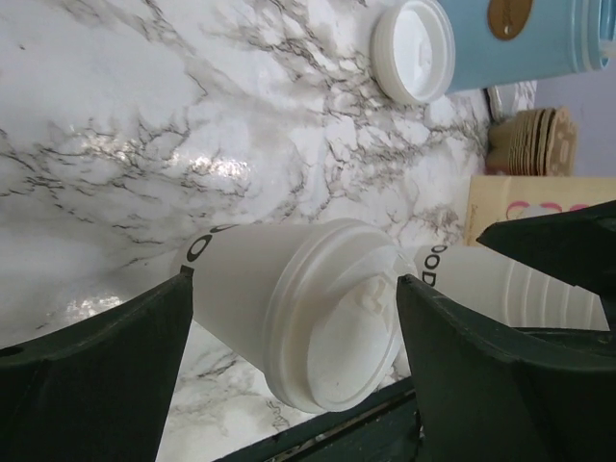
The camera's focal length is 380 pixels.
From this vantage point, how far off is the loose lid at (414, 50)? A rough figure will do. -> Its depth is about 36 centimetres.
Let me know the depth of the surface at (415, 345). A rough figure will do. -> 12 centimetres.
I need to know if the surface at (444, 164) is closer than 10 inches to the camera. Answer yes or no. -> No
